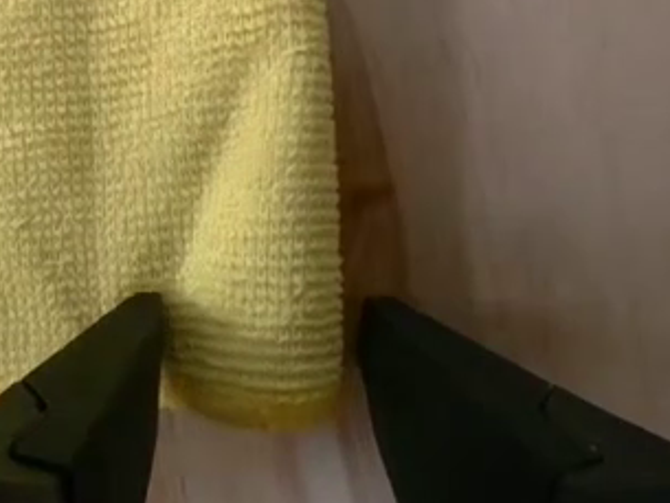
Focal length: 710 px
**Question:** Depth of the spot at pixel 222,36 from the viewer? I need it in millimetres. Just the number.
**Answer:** 97

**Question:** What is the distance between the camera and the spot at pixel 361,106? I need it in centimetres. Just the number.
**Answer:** 10.9

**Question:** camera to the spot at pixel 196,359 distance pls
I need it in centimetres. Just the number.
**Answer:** 10.3

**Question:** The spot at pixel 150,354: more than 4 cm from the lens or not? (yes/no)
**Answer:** Yes

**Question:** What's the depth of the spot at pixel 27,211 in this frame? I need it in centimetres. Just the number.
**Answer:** 10.2

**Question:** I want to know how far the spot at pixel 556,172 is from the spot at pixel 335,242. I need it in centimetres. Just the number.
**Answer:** 3.6

